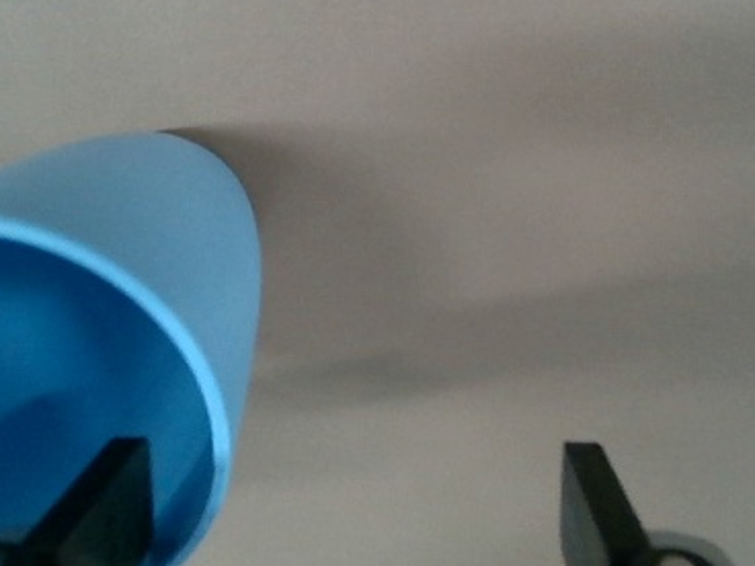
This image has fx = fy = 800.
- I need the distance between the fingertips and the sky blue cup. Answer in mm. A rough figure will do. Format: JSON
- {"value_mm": 103}
